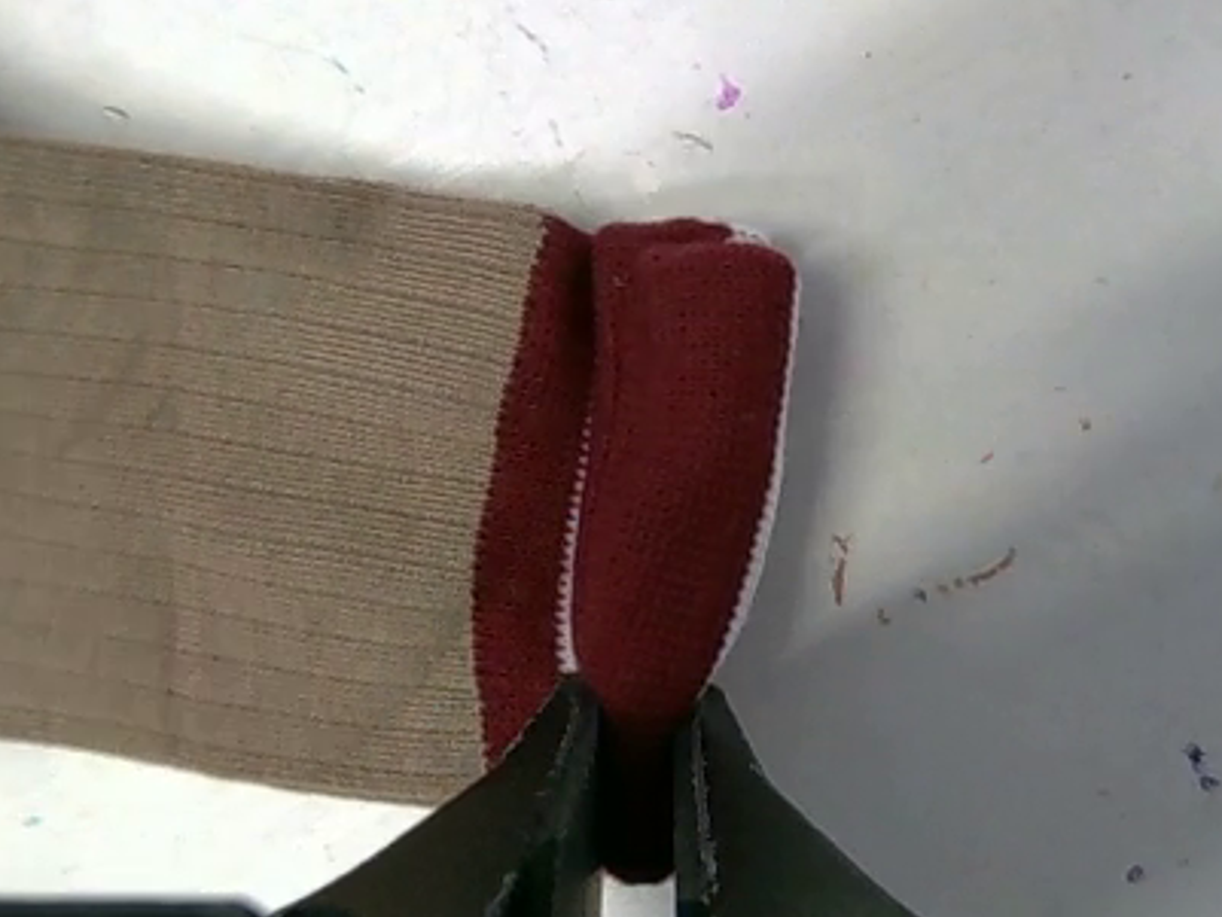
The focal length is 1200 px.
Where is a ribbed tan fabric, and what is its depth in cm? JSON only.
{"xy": [108, 437], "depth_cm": 16.2}
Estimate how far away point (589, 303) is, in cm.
14.8
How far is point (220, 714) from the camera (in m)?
0.17
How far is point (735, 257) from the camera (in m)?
0.14
